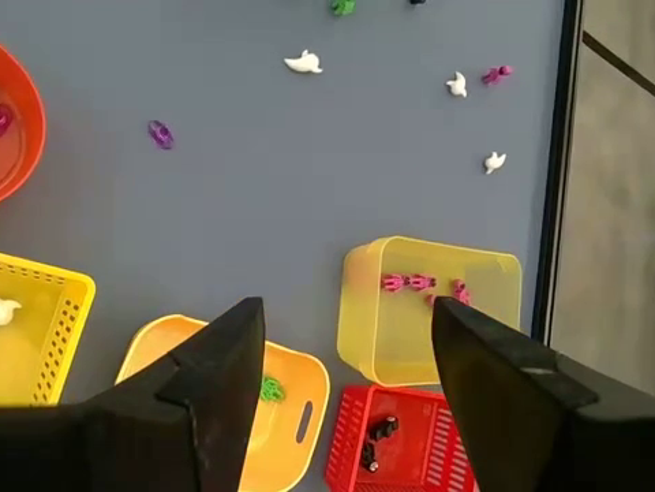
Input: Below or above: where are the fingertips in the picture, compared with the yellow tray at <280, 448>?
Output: above
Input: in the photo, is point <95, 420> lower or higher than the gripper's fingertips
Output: lower
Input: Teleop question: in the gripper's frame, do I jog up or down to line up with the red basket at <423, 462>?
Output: down
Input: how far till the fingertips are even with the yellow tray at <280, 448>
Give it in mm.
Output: around 180 mm
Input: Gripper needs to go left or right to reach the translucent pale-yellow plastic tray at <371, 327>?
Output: right
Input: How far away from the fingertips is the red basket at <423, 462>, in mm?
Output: around 422 mm
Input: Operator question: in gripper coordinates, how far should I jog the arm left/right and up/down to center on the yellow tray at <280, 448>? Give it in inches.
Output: left 1.4 in, down 8.8 in
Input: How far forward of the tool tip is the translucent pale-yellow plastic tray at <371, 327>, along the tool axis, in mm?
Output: around 226 mm
